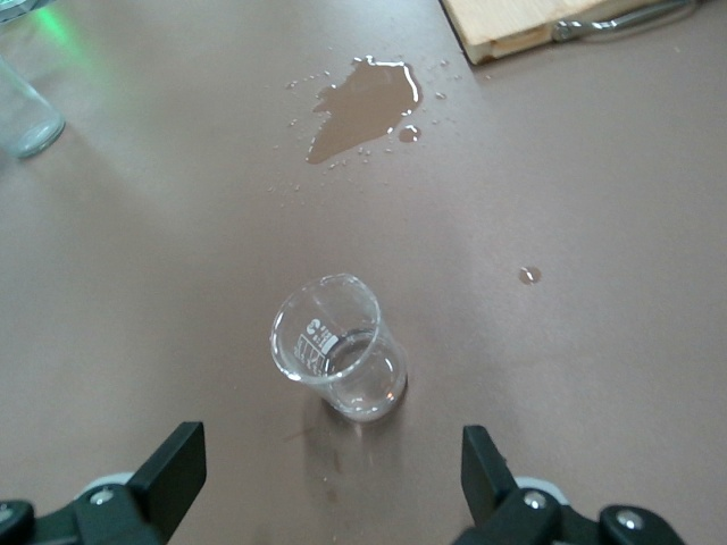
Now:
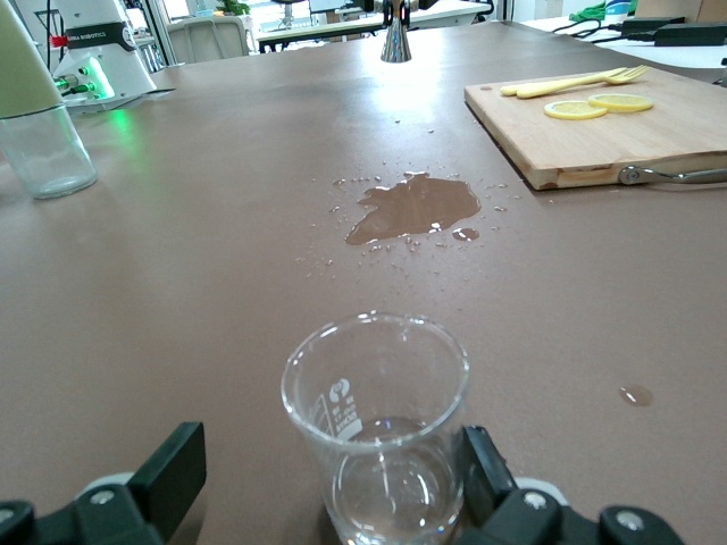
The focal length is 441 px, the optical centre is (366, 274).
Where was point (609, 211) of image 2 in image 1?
[538, 82]
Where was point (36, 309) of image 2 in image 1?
[80, 276]
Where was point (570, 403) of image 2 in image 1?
[482, 290]
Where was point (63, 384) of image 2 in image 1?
[128, 335]
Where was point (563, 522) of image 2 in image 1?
on the gripper
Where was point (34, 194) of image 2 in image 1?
[17, 154]
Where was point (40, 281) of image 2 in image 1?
[69, 248]
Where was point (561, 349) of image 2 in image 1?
[481, 244]
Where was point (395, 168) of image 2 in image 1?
[342, 55]
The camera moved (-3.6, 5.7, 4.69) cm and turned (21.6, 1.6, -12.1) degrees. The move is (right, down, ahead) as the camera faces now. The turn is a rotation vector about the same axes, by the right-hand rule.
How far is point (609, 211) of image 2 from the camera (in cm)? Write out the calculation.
Match in image 1: (538, 82)
Lens distortion: small
With the camera's turn undone = (538, 82) rotated by (-21.6, -1.6, 12.1) degrees = (529, 294)
Shift in y = 294 - 211 = 83 px
Pixels from centre = 294 - 274 = 20 px
Depth = (focal length * move down - pixels from centre * move ahead) / shift = (441 * 5.7 - 20 * 4.69) / 83 = (2513.7 - 93.8) / 83 = 2419.9 / 83 = 29.2 cm
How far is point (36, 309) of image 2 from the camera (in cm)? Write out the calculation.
Match in image 1: (80, 276)
Lens distortion: small
With the camera's turn undone = (80, 276) rotated by (-21.6, -1.6, 12.1) degrees = (36, 383)
Shift in y = 383 - 309 = 74 px
Pixels from centre = 383 - 274 = 109 px
Depth = (focal length * move down - pixels from centre * move ahead) / shift = (441 * 5.7 - 109 * 4.69) / 74 = (2513.7 - 511.21) / 74 = 2002.49 / 74 = 27.1 cm
